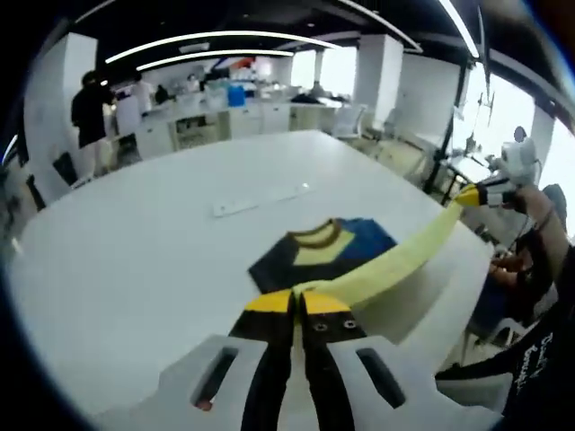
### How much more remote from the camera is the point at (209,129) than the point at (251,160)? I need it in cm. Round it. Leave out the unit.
298

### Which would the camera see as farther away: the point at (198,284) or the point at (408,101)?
point at (408,101)

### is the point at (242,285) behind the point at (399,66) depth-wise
nope

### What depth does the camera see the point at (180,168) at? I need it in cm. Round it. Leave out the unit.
67

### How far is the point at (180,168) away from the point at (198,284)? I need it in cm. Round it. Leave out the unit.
56

